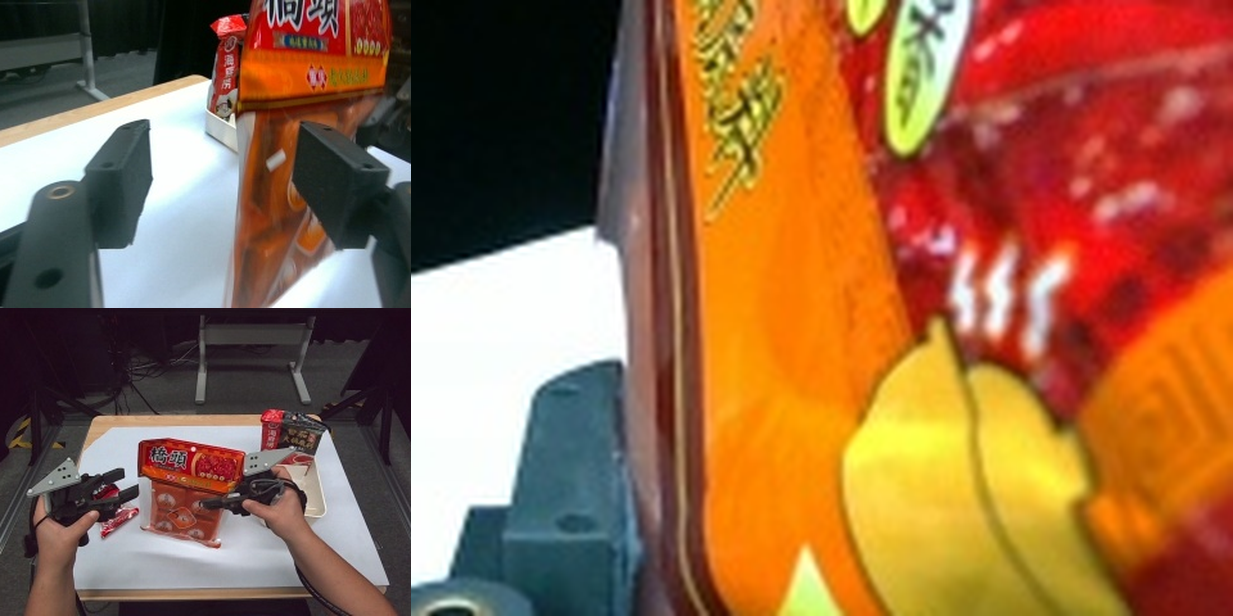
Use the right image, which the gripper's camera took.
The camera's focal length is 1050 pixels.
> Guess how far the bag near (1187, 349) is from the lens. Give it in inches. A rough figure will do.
approximately 2 in
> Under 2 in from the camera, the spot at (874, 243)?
no
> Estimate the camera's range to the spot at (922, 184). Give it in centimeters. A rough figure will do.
approximately 6 cm
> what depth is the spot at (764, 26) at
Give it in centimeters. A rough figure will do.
approximately 8 cm
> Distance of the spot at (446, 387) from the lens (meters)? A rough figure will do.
approximately 0.41 m
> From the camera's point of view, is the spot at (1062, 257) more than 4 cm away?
yes
